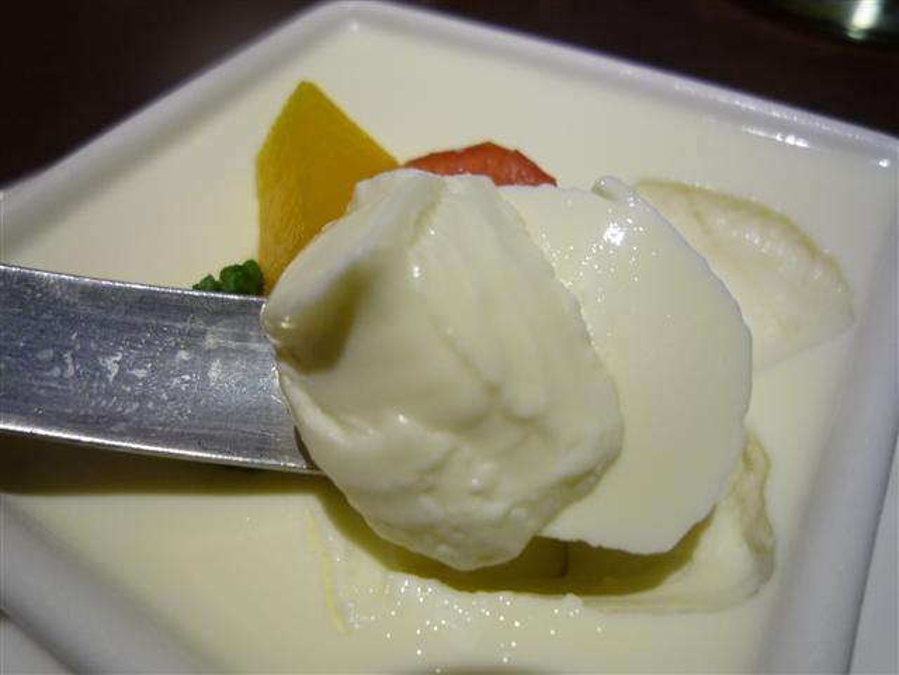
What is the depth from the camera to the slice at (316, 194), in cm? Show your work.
Edges: (264, 290), (396, 161)
Real size parallel to the image plane: about 3.5 cm
Size in pixels = sqrt((396 - 264)^2 + (290 - 161)^2) = 185 px
Focal length: about 650 px
Depth = focal length * real size / size in pixels = 650 * 3.5 / 185 = 12.3 cm
